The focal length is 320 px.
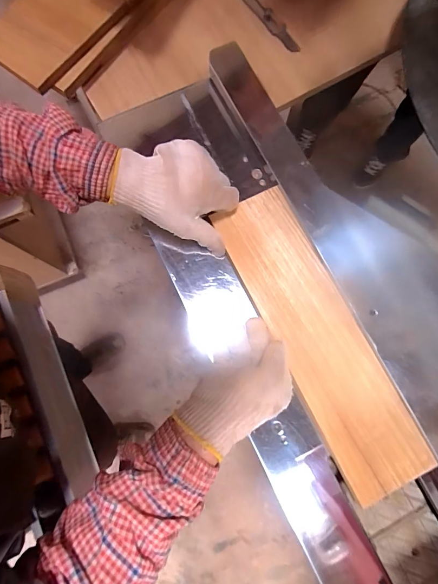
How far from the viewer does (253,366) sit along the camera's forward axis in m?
0.328

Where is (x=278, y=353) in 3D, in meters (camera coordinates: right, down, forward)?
(0.064, 0.067, 0.349)

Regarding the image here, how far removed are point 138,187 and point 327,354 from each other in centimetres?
28.9

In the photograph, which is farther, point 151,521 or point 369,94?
point 369,94

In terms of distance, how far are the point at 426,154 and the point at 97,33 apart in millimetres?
1265

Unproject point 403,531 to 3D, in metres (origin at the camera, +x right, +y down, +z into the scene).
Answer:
(0.206, 0.269, 0.367)

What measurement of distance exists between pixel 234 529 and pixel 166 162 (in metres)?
1.259

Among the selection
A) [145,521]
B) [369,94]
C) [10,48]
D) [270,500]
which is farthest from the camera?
[369,94]

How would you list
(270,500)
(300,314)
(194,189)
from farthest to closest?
(270,500) > (300,314) > (194,189)

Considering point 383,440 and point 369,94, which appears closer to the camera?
point 383,440

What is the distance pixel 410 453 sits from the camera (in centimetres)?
36.4

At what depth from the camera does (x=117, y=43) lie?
1.715 feet

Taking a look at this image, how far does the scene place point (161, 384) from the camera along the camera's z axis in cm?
122.7

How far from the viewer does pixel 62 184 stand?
32.8cm

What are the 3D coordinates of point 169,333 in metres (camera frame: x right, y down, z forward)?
(-0.195, 0.160, 1.232)

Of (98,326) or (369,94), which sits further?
(369,94)

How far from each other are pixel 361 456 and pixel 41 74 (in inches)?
26.77

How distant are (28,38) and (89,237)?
0.845 m

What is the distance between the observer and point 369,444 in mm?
367

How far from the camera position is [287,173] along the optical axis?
407mm

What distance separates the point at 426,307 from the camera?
0.385 m

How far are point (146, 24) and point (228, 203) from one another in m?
0.446

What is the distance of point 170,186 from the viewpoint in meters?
0.349
